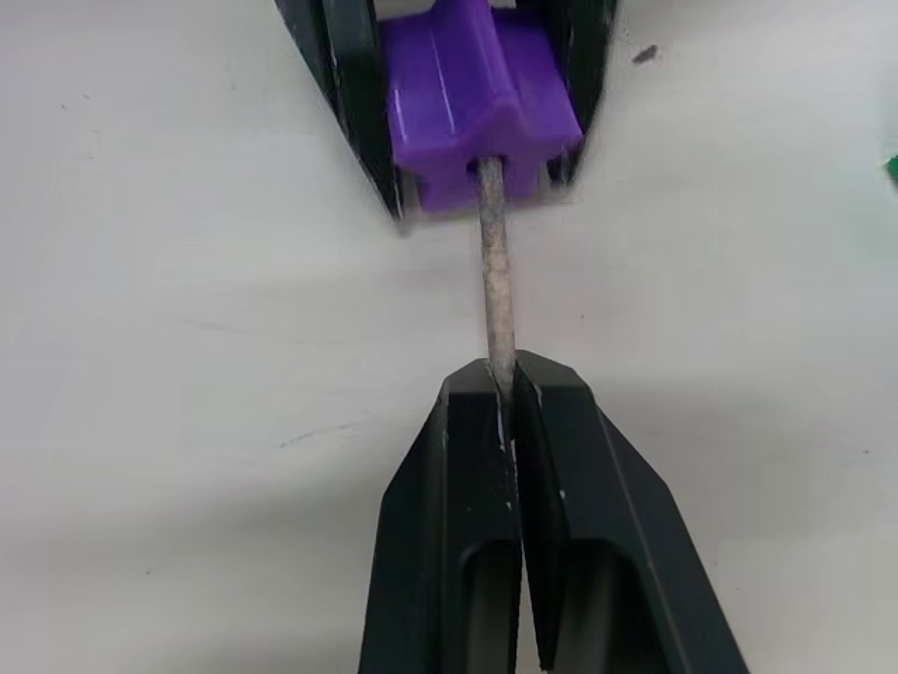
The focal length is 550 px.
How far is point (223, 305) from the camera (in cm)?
10.6
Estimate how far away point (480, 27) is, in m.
0.090
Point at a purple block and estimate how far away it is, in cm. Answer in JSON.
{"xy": [474, 87], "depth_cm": 8.9}
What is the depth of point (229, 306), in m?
0.106
